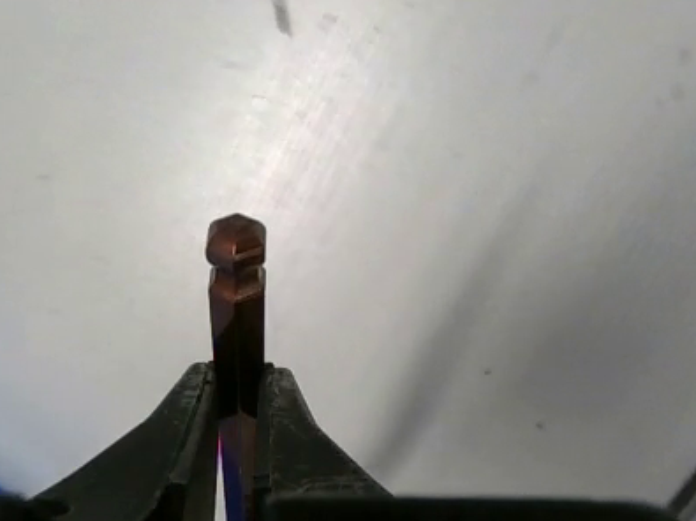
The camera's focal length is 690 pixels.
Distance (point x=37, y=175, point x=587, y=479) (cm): 31.2
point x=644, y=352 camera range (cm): 32.5
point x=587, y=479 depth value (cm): 33.3
